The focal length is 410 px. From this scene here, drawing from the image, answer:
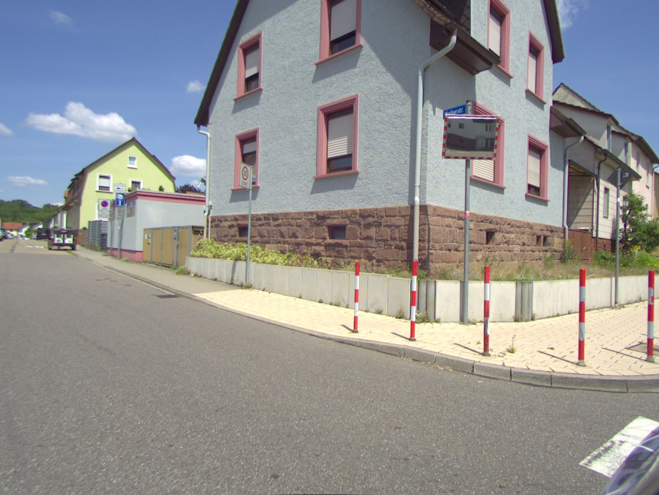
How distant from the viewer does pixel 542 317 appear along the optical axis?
7565 millimetres

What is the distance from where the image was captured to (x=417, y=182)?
812cm

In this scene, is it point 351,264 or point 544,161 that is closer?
point 351,264

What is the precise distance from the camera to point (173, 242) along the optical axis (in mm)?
15545

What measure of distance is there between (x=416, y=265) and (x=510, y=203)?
15.9ft

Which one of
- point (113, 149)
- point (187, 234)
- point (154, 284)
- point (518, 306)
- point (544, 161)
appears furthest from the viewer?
point (113, 149)

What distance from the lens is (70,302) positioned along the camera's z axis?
801 cm

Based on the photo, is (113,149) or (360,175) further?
(113,149)

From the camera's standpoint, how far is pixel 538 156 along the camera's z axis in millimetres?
12912

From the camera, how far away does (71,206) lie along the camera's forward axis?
4511 centimetres

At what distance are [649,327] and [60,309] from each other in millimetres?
10439

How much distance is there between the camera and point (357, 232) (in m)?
9.34

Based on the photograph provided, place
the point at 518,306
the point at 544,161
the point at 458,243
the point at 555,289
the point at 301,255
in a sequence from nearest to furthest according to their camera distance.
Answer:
the point at 518,306
the point at 555,289
the point at 458,243
the point at 301,255
the point at 544,161

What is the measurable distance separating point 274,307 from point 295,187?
3.92 meters

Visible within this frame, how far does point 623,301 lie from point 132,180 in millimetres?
42759

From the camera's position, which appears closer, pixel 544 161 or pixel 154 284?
pixel 154 284

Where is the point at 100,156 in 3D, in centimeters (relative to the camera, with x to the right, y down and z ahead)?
(-2252, -856, 3976)

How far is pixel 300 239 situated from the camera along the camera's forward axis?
10737 millimetres

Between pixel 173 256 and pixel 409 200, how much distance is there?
1037cm

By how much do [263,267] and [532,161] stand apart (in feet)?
28.3

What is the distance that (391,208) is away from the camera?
342 inches

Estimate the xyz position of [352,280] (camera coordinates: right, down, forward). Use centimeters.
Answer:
(46, 63, 824)

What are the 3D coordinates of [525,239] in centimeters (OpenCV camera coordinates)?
(555, -22, 1167)
